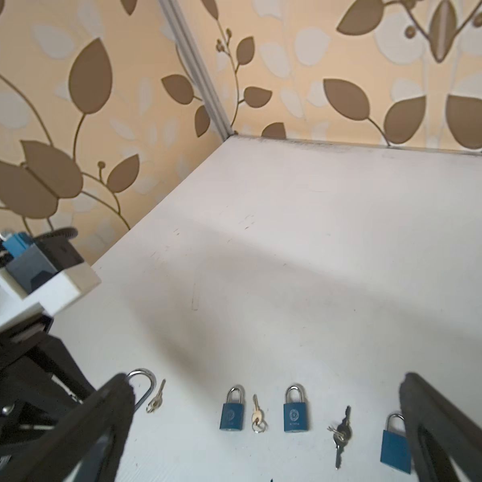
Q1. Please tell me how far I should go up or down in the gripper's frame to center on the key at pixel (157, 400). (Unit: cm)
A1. down by 26.1

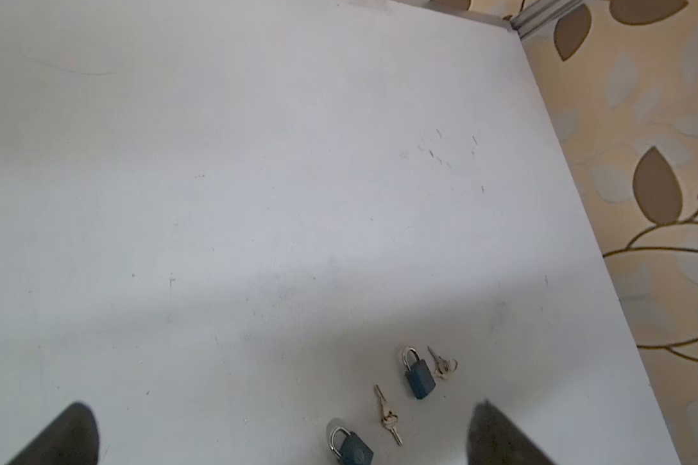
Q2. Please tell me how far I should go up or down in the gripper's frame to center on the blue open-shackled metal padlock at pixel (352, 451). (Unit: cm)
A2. down by 24.7

